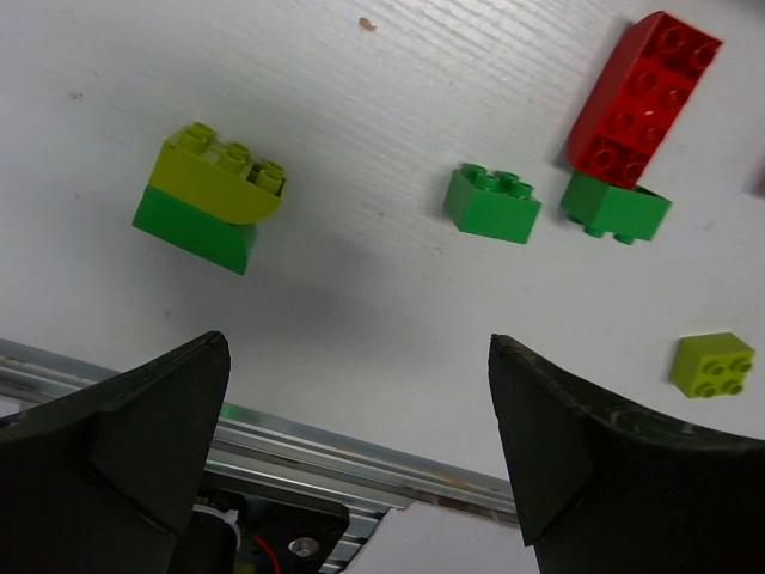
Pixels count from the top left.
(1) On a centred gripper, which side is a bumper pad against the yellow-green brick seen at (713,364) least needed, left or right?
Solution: left
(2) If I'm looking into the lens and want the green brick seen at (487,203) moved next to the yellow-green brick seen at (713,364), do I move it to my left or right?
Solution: left
